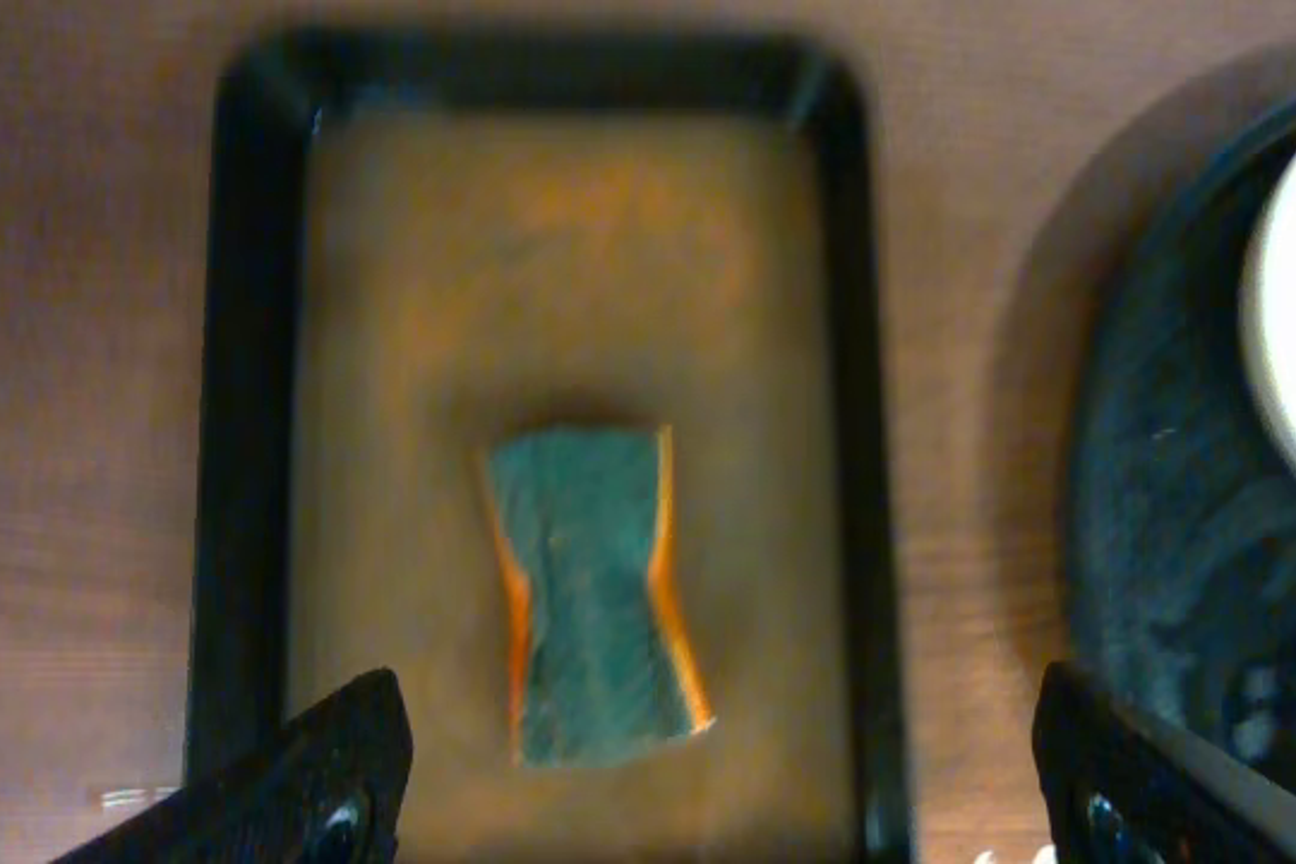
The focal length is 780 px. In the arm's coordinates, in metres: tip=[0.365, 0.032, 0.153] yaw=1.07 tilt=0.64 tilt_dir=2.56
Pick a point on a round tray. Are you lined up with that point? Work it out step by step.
Round tray: at (1239, 601)
Going straight down, the gripper lands at: (694, 629)
Error right in the image ≈ 0.185 m
Error up in the image ≈ 0.009 m
Image right, in the arm's axes = (cos(yaw), sin(yaw)) = (cos(1.07), sin(1.07)) = (0.480, 0.877)
Image up, in the arm's axes = (-sin(yaw), cos(yaw)) = (-0.877, 0.480)
Move = error right × image right + error up × image up = 0.185 × (0.480, 0.877) + 0.009 × (-0.877, 0.480) = (0.081, 0.167) m
New position = tip + move = (0.365, 0.032) + (0.081, 0.167) = (0.446, 0.199) m
Distance to move = √(0.081² + 0.167²) = 0.186 m
Lined up (within 0.02 m)? 0.186 ≥ 0.02, so no
